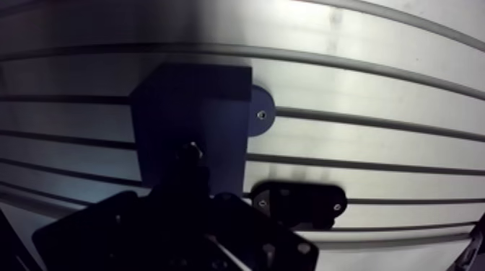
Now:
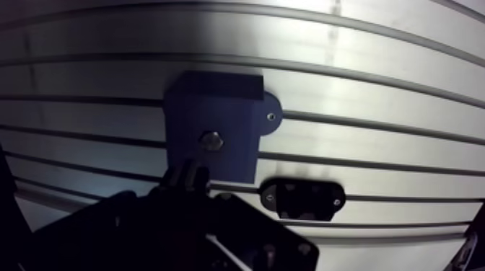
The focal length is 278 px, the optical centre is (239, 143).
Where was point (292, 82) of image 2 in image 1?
[287, 74]
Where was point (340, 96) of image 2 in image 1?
[342, 91]
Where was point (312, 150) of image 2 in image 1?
[310, 151]
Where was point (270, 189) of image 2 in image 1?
[262, 194]
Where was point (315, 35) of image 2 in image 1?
[313, 19]
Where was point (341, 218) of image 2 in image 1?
[341, 223]
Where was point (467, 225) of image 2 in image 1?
[473, 226]
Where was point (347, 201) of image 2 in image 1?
[348, 205]
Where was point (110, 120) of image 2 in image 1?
[83, 120]
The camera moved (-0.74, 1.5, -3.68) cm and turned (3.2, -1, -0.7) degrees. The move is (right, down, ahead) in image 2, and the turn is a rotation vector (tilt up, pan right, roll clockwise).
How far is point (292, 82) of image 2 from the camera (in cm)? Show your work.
Match in image 1: (287, 74)
Lens distortion: small
With the camera's turn undone = (287, 74) rotated by (-3.2, 1, 0.7) degrees = (292, 91)
Disparity in y = 91 - 82 = 9 px, too small to triangulate
Estimated depth ~ 25.7 cm
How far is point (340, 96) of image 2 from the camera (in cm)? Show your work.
Match in image 1: (342, 91)
Lens distortion: too large to triangulate
Estimated depth ~ 25.9 cm
